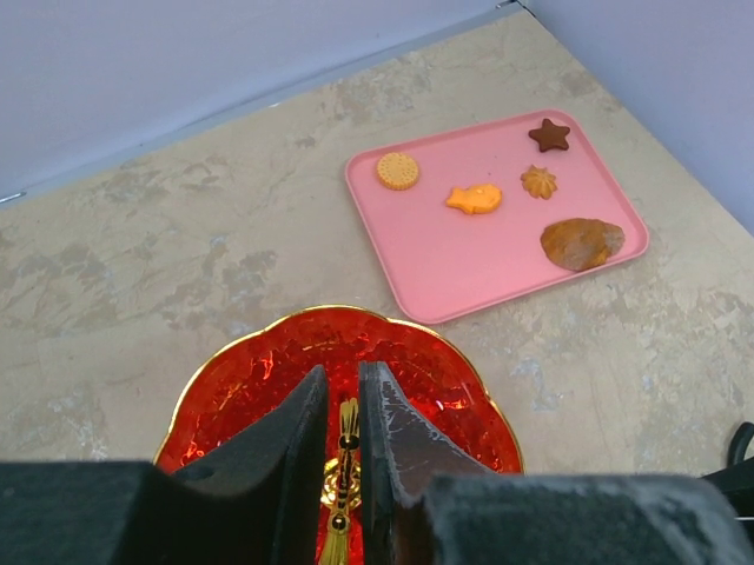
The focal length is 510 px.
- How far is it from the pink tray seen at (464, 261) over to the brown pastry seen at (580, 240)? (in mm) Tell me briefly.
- 128 millimetres
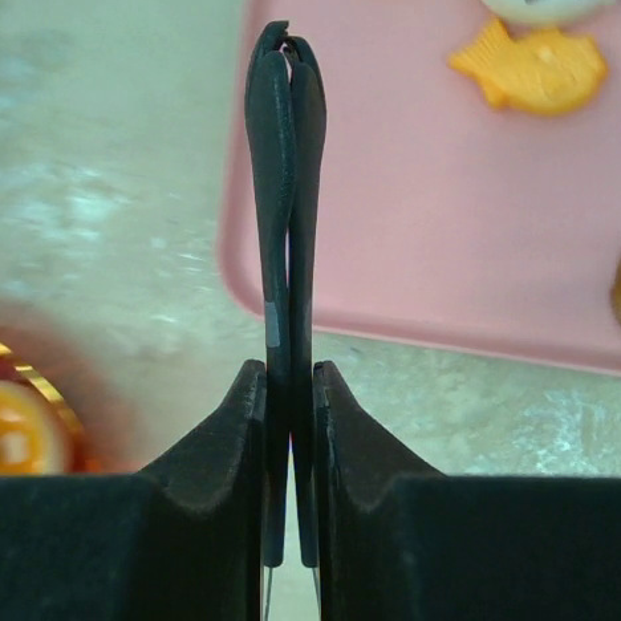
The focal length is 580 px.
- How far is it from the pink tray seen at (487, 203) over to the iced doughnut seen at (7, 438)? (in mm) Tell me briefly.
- 256 millimetres
